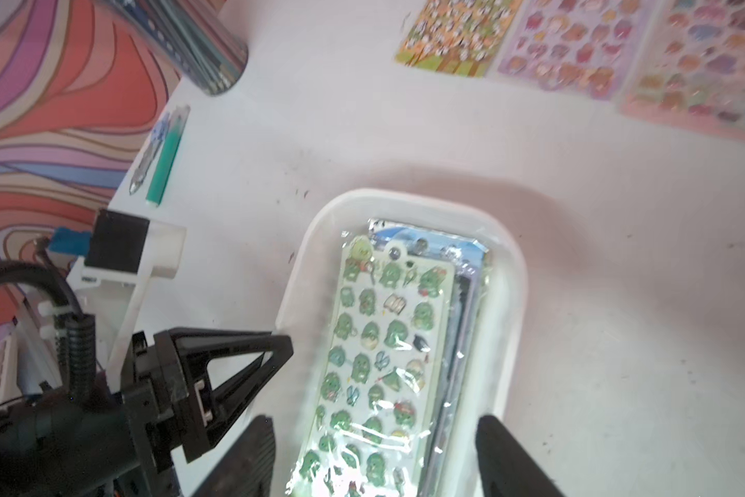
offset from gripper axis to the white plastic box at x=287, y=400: 72 millimeters to the left and 146 millimeters down
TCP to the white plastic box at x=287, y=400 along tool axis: 132 millimeters
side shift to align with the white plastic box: 72 millimeters to the left
